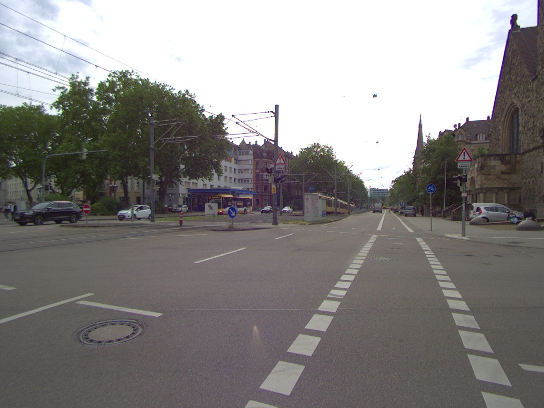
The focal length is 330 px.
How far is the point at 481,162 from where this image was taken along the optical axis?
3695cm

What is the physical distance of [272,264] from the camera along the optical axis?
7.85m

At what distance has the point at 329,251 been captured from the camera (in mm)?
10154

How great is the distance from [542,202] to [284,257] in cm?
3010

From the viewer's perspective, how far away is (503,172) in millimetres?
36366

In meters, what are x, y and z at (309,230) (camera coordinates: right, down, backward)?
(1.93, 1.32, -17.52)

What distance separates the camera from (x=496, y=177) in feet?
120

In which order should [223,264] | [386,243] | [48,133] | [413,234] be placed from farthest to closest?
[48,133]
[413,234]
[386,243]
[223,264]

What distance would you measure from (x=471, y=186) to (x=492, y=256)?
3147cm

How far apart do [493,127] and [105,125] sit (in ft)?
190

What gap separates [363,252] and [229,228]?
8.30 meters

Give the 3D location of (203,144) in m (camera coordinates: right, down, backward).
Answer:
(-10.30, -8.64, -50.11)

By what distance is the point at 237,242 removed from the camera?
1170cm

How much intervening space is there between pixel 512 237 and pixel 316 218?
13141mm

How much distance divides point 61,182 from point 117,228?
1851 inches

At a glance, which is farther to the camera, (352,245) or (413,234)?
(413,234)

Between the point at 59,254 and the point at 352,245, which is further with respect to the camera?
the point at 352,245

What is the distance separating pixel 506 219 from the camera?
2735 cm

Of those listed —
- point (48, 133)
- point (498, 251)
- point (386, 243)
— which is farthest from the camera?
point (48, 133)

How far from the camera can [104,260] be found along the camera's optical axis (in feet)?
25.8

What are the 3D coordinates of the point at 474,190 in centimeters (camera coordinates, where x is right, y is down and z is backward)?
(2277, -139, -3865)

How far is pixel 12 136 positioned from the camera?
54154 millimetres

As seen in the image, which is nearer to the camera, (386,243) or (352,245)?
(352,245)
